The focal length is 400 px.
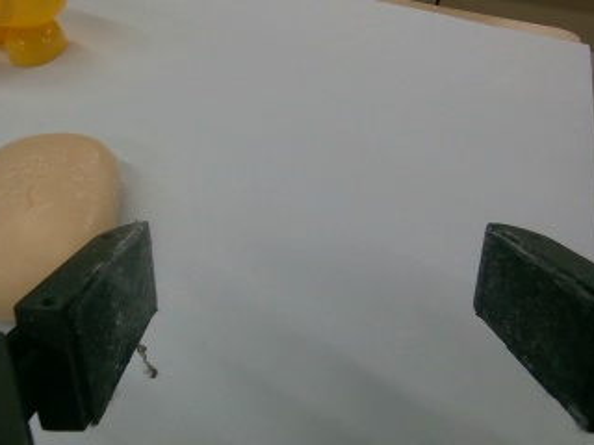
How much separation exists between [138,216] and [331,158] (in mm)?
96

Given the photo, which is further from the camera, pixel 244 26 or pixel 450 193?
pixel 244 26

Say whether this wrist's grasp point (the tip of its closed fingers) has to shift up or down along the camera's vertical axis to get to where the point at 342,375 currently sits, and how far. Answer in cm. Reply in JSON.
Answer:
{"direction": "down", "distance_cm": 4.1}

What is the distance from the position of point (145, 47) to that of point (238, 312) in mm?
242

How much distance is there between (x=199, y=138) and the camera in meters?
0.212

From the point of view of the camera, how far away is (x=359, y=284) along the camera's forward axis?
14.9 cm

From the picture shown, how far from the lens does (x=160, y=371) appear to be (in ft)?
0.402

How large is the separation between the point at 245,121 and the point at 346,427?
16.6 cm

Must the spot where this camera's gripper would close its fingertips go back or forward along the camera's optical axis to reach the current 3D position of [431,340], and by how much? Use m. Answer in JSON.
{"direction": "forward", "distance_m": 0.021}

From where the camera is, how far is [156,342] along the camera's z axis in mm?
129

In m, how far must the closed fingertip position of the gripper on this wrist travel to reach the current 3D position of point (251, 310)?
0.042

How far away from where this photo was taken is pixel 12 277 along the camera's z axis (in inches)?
4.72

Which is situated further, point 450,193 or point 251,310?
point 450,193

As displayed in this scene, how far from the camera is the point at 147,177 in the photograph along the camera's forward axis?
0.187 meters

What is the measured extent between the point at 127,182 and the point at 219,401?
11.2 centimetres

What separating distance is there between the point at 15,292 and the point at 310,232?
10.4 cm

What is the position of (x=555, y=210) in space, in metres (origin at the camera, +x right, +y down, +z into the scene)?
(0.114, -0.005, 0.181)

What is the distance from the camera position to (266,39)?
311mm

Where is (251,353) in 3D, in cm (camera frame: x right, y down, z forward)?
(-1.5, 4.2, 12.8)

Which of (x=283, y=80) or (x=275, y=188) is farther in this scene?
(x=283, y=80)

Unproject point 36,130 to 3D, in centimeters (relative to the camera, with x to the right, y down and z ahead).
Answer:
(-14.1, -5.0, 21.1)

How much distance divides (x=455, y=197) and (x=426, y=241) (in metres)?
0.034

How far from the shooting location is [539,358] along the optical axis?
0.245ft

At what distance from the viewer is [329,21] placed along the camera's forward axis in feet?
1.132

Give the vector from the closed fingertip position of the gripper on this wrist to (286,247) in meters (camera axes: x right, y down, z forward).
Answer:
(-0.009, 0.003, 0.047)

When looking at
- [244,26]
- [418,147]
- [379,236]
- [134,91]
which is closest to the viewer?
[379,236]

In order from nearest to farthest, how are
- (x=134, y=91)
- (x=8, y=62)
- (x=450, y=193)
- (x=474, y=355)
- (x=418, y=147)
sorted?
(x=474, y=355), (x=450, y=193), (x=418, y=147), (x=134, y=91), (x=8, y=62)
